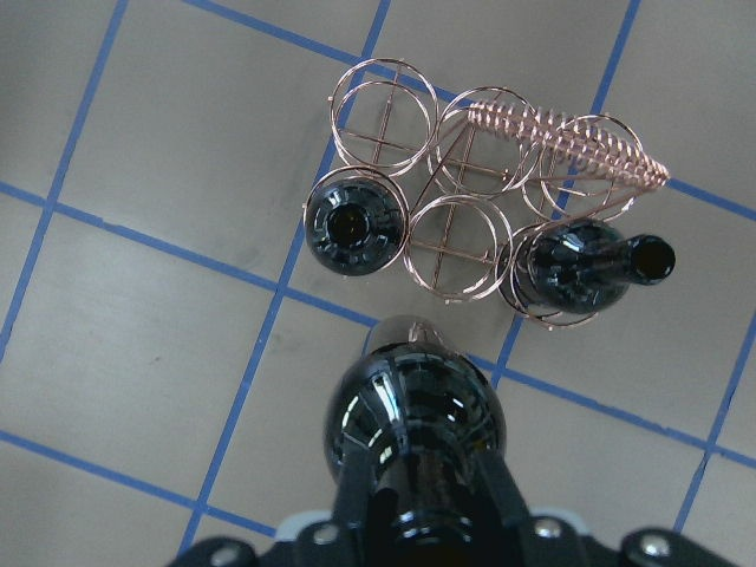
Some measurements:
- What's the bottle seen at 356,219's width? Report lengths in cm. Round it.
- 7 cm.
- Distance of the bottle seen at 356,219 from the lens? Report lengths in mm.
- 301 mm.
